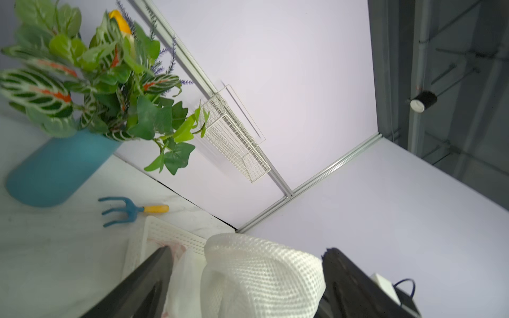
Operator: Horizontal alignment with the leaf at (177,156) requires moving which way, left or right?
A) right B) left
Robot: B
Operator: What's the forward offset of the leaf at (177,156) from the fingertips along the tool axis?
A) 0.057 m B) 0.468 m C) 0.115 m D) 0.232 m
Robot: D
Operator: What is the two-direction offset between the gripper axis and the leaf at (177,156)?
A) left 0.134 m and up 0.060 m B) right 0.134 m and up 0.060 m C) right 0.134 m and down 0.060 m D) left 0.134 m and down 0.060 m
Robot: D
